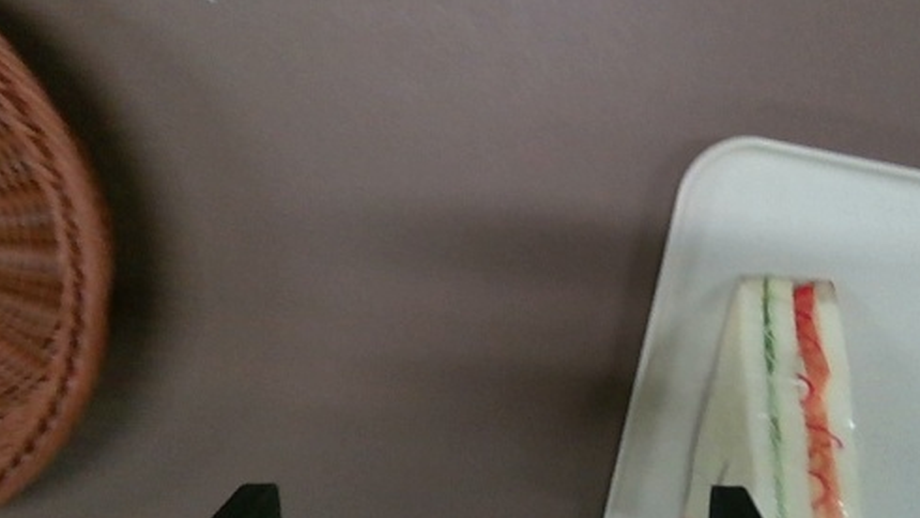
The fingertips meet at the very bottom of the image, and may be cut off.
If the gripper moves 0.4 meters in the direction it points, is it still short of the basket near 15,308, or not? (Y/N)

N

From the wrist camera, does the basket near 15,308 show up left or right of the gripper?

left

